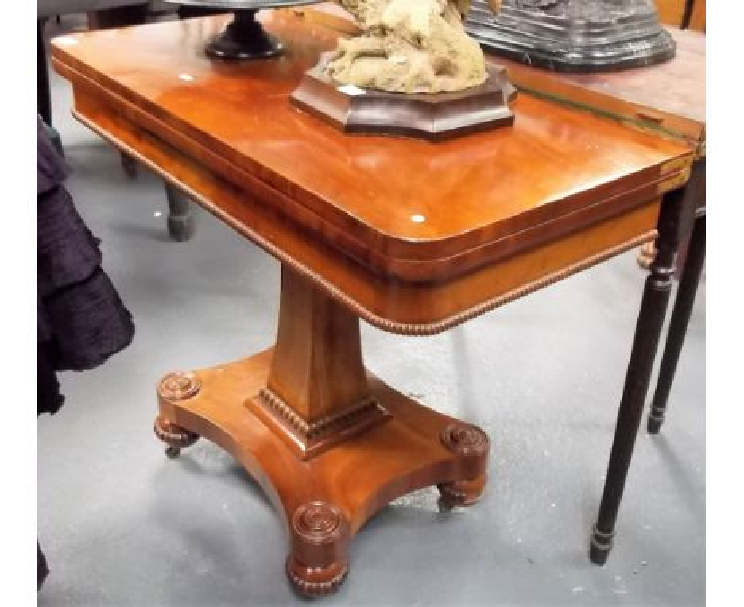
### Give me the depth of the polished table top at <363, 173>. In m, please. Reply in plain English.
The distance between the camera and the polished table top at <363, 173> comes out to 1.7m.

### farther from camera: the carved scrolled foot at <318, 549> or the black pedestal base at <407, 107>? Reply in plain English.
Of the carved scrolled foot at <318, 549> and the black pedestal base at <407, 107>, the one sitting further away is the carved scrolled foot.

### Which is the far one, point <94, 320> or the column base at <334, 471>? Reply in plain English.
Between point <94, 320> and the column base at <334, 471>, the one lying at greater depth is the column base at <334, 471>.

### Point <447, 266> is less than 2.2m from camera, true?
yes

